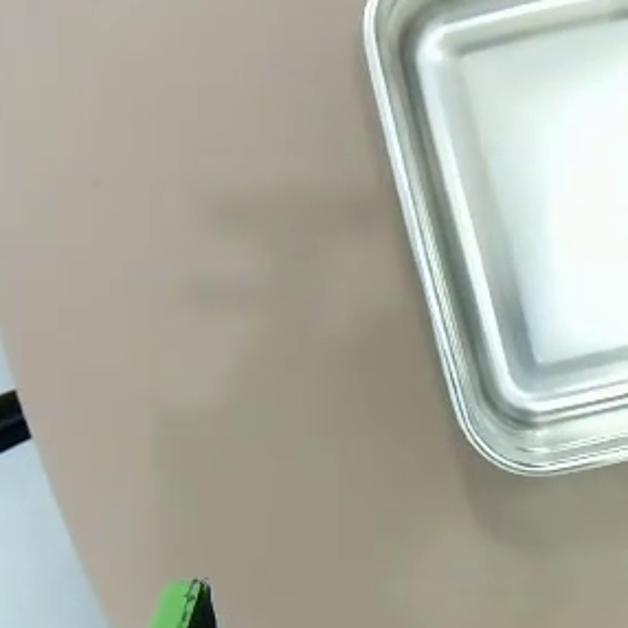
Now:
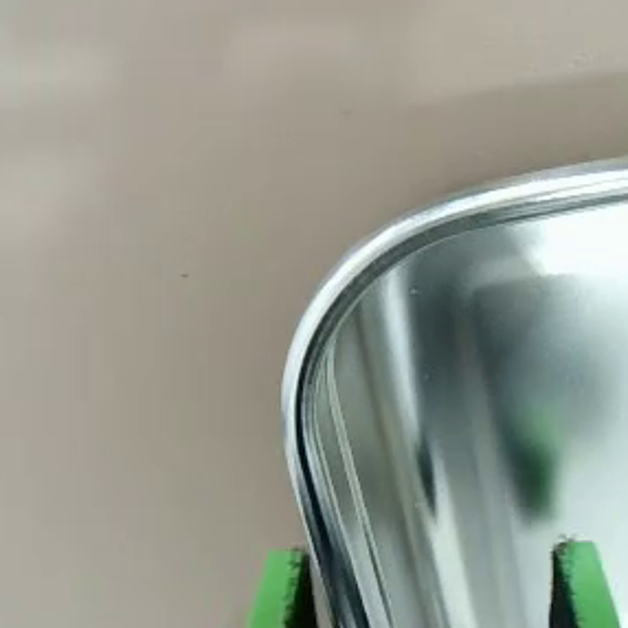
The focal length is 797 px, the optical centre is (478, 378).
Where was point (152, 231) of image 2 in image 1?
[308, 44]
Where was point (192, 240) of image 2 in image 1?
[327, 47]
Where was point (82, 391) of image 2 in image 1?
[265, 129]
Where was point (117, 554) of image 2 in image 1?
[271, 231]
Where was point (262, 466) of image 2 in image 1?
[357, 163]
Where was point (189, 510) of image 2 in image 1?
[316, 195]
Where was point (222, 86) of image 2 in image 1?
out of view
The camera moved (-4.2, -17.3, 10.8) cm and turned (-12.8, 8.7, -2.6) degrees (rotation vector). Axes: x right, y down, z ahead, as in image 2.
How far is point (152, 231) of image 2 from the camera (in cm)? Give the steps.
In image 1: (308, 44)
Lens distortion: too large to triangulate
Estimated depth ≈ 14.1 cm
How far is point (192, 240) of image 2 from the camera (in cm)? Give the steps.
In image 1: (327, 47)
Lens distortion: too large to triangulate
Estimated depth ≈ 14.3 cm
